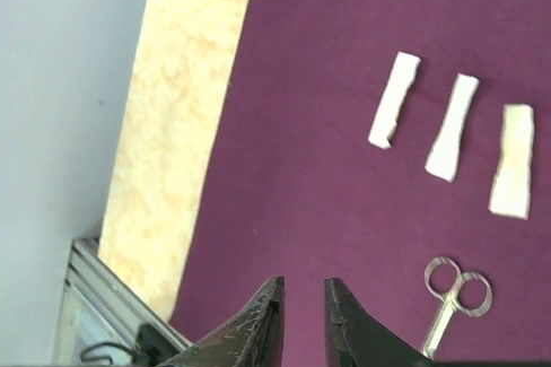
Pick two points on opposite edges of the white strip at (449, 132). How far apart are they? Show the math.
Physical size ≈ 7.2 cm
Opposite edges: (439, 176), (464, 74)
Size in the image = √((464 − 439)² + (176 − 74)²) = 105 px
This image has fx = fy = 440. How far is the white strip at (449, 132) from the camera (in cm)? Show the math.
Distance = focal length × physical size ÷ size in the image = 440 × 7.2 ÷ 105 = 30.2 cm
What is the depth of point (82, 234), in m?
0.683
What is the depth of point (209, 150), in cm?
47.5
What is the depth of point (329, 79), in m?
0.376
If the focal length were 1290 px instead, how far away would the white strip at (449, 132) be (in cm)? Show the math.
Distance = focal length × physical size ÷ size in the image = 1290 × 7.2 ÷ 105 = 88.5 cm
